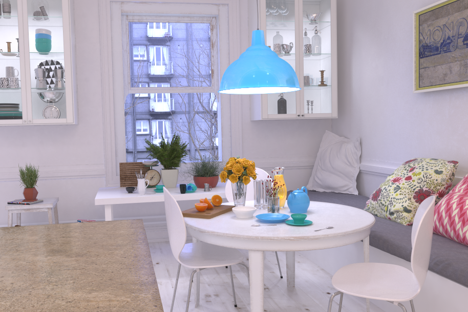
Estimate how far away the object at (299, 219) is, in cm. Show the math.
Endpoints: (290, 215), (306, 215)
Actual size ≈ 8.8 cm
Size in the image = 306 − 290 = 16 px
Focal length ≈ 450 px
Depth = focal length × actual size / size in the image = 450 × 8.8 / 16 = 247.5 cm
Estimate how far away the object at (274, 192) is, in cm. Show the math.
Endpoints: (272, 170), (278, 212)
Actual size ≈ 26.3 cm
Size in the image = √((278 − 272)² + (212 − 170)²) = 42 px
Depth = focal length × actual size / size in the image = 450 × 26.3 / 42 = 281.8 cm
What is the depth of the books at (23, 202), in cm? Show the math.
Endpoints: (7, 201), (42, 202)
Actual size ≈ 31.2 cm
Size in the image = √((42 − 7)² + (202 − 201)²) = 35 px
Depth = focal length × actual size / size in the image = 450 × 31.2 / 35 = 401.1 cm
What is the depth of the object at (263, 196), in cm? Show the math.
Endpoints: (263, 179), (263, 209)
Actual size ≈ 19.4 cm
Size in the image = 209 − 179 = 30 px
Depth = focal length × actual size / size in the image = 450 × 19.4 / 30 = 291.0 cm
